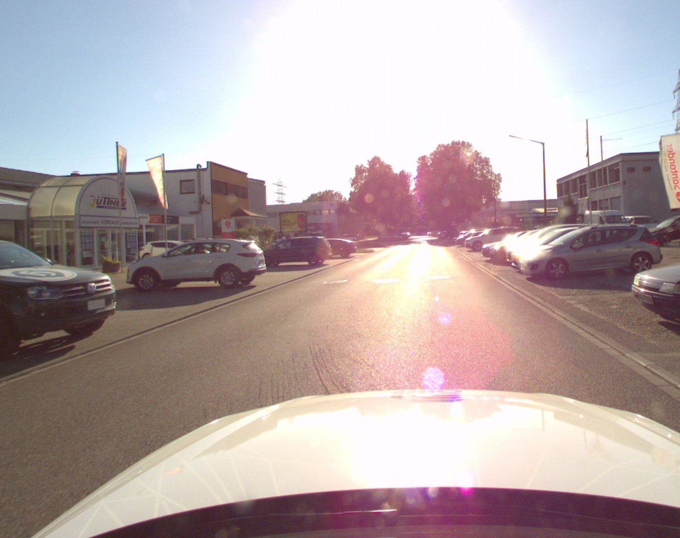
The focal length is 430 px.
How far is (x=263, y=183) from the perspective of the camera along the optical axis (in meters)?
64.4

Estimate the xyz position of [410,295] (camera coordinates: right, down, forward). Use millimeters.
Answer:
(1805, 640, 10651)

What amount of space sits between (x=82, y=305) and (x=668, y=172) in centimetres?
2493

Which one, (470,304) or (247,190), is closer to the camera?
(470,304)

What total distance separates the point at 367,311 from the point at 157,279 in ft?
31.5

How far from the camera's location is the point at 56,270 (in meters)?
8.31

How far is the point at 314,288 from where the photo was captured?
14147mm

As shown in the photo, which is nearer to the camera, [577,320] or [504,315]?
[577,320]

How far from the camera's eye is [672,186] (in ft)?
64.2

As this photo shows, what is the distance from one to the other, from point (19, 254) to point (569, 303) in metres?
10.2

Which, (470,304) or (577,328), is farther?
(470,304)

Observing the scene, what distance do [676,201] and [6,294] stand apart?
25.5 meters

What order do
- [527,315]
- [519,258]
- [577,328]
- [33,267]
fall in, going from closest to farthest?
[577,328] < [527,315] < [33,267] < [519,258]

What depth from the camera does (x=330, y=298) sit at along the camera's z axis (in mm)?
10956

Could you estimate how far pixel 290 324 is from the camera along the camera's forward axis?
794 centimetres

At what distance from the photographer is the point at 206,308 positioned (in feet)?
36.7

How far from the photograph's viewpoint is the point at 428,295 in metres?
10.5

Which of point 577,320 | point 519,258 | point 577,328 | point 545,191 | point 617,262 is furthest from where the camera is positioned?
point 545,191

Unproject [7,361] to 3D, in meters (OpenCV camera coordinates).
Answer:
(-4.65, 1.25, 7.40)

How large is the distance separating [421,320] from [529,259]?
6.59 meters

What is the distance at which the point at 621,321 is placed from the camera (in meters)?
6.15

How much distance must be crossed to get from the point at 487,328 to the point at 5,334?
695 cm

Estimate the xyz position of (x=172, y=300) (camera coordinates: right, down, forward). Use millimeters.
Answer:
(-4473, 798, 13262)
